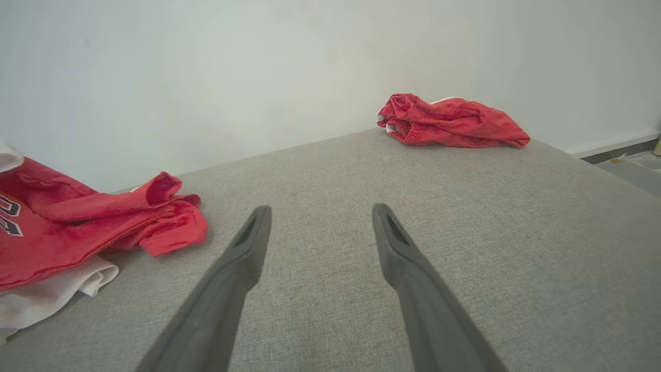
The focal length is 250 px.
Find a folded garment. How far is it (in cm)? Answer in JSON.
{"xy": [450, 121], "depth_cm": 31.9}
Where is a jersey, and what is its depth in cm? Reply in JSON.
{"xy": [61, 227], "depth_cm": 23.3}
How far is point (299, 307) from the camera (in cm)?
18.0
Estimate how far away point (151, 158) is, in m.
0.58
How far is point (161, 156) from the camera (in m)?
0.58
